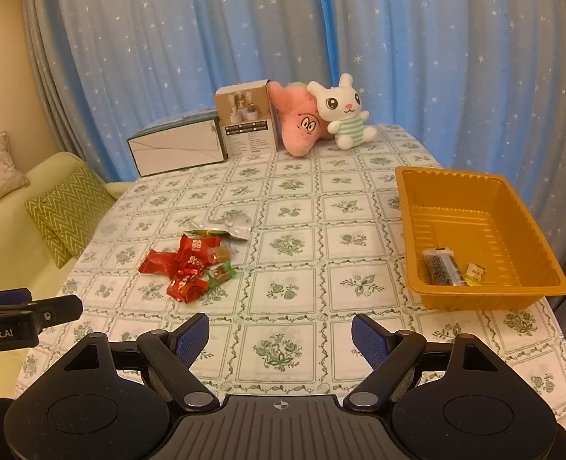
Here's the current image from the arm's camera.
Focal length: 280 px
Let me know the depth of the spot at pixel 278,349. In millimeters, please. 287 mm.
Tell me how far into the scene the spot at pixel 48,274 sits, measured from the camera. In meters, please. 0.989 m.
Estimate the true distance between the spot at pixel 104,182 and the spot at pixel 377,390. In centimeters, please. 168.1 cm.
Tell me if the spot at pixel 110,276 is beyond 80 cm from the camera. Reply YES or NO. NO.
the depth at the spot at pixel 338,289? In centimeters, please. 34.1 cm.
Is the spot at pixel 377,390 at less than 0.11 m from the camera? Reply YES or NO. YES.
